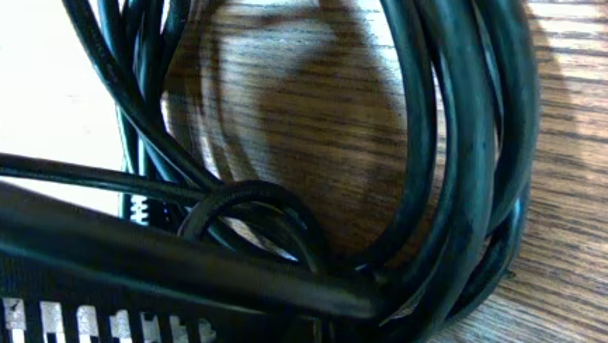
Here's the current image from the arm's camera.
(1) Say the depth of the spot at (593, 44). Report lengths in cm. A rough figure will do. Leave out the unit.
Solution: 8
(2) Depth comparison between the spot at (55, 151) and the spot at (497, 3): which is farther?
Solution: spot at (55, 151)
(3) Quick one: how much further out is the spot at (7, 80) than the spot at (287, 277), in cm? A rough figure will do. Leave out the unit.
Solution: 16
